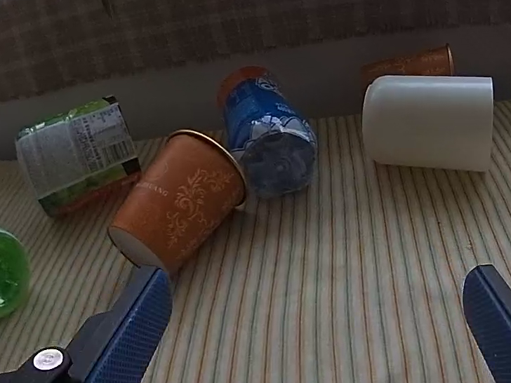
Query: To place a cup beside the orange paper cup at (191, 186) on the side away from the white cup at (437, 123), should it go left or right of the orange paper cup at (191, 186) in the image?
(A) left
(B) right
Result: A
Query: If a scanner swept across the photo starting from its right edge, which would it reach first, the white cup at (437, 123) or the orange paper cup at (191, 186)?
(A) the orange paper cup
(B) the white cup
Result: B
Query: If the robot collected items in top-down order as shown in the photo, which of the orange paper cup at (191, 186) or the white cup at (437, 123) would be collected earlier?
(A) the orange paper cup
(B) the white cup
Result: B
